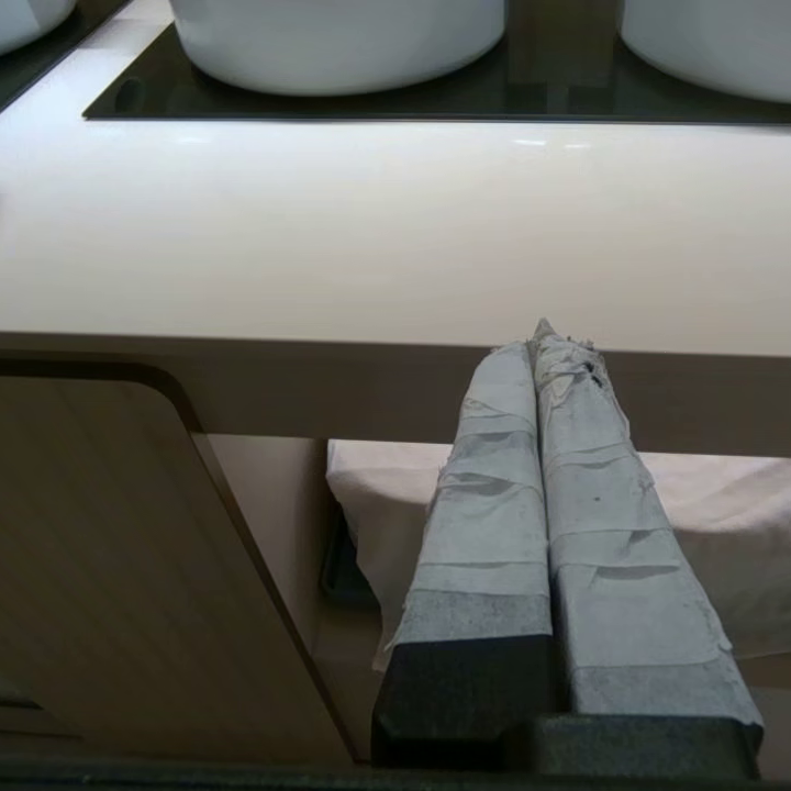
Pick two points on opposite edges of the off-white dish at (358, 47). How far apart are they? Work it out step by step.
Real size: about 27.6 cm
Opposite edges: (184, 47), (491, 47)
Apparent size = 491 - 184 = 307 px
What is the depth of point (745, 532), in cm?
66.2
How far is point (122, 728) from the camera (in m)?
0.968
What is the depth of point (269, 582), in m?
0.631
